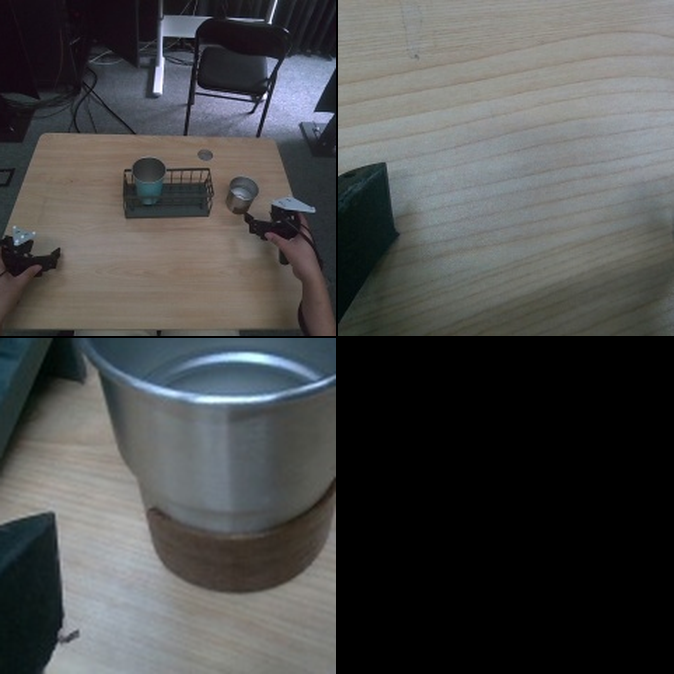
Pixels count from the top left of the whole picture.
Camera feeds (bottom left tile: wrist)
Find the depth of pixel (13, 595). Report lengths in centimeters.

7.5 centimeters

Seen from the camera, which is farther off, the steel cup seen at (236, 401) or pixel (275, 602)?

Pixel (275, 602)

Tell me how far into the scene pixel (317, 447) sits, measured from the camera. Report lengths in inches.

4.7 inches

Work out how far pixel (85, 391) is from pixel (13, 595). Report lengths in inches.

7.3 inches

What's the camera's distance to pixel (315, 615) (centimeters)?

16.1 centimeters

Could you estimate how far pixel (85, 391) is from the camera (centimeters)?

24.7 centimeters

